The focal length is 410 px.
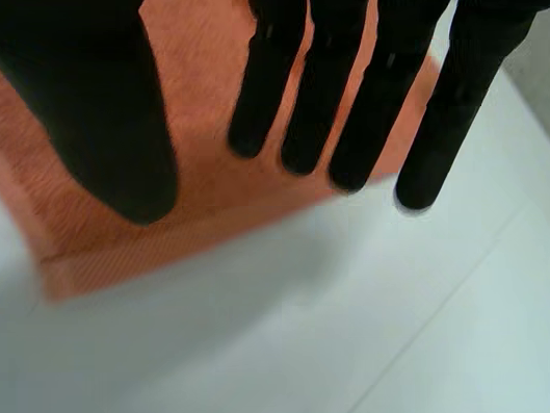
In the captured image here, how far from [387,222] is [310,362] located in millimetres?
110

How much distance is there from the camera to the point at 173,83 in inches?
8.50

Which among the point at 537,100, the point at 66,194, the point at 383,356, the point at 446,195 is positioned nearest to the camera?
the point at 66,194

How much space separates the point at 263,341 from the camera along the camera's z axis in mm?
185

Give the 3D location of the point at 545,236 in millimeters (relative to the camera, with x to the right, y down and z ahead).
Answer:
(271, 30, 404)

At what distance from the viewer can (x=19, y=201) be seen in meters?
0.152

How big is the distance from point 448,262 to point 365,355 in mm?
112

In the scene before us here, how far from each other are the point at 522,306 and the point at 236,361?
0.264 meters

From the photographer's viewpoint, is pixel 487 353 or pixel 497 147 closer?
pixel 487 353

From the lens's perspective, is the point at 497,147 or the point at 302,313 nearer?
the point at 302,313

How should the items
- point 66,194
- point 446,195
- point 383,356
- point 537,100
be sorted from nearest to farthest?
1. point 66,194
2. point 383,356
3. point 446,195
4. point 537,100

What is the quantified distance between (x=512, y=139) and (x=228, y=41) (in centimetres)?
35.9

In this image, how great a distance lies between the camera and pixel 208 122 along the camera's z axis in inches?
8.58

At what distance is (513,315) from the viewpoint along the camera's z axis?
1.018ft

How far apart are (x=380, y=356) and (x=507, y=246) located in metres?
0.198

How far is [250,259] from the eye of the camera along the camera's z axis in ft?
0.650

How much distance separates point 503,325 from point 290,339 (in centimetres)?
19.4

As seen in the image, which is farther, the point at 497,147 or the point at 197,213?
the point at 497,147

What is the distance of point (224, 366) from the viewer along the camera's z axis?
0.560ft

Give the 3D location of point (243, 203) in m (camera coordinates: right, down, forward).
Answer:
(-0.016, -0.001, 0.209)

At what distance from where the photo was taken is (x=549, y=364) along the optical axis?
31.7 cm

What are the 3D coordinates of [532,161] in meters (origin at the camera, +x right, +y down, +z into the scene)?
(0.296, -0.051, 0.466)

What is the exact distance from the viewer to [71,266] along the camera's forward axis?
15.3cm
